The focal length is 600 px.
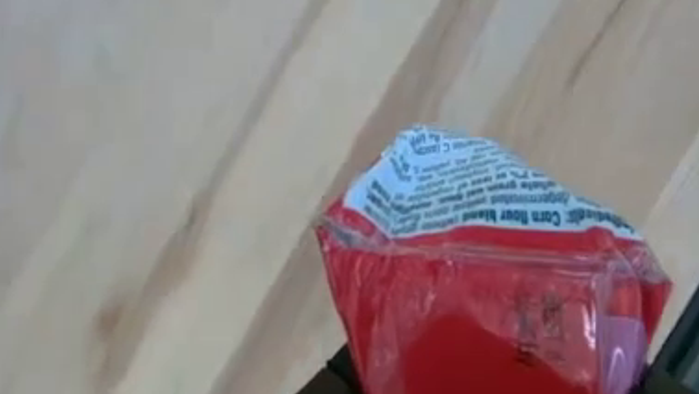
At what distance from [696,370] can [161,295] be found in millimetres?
265

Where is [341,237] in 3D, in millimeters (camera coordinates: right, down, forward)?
(-1, 5, 78)

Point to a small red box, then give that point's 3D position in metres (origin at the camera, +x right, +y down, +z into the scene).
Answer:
[494, 341], at (0.015, 0.015, 0.061)

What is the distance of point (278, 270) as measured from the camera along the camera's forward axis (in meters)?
0.271

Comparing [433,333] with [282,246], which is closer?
[433,333]

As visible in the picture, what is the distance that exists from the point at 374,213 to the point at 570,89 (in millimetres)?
221

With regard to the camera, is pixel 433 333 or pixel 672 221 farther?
pixel 672 221

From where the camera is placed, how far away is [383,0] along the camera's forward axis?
262mm

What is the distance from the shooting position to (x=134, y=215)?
10.45 inches

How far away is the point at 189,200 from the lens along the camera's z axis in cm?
26.6

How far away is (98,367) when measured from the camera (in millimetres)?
271

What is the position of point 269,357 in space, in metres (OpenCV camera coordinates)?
(-0.036, 0.073, 0.275)

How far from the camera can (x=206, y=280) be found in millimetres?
270

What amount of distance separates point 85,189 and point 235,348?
9.3cm

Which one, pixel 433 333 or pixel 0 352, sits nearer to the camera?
pixel 433 333

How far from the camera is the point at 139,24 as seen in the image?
0.258 meters

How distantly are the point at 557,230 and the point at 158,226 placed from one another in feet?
0.734

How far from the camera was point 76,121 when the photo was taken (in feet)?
0.855
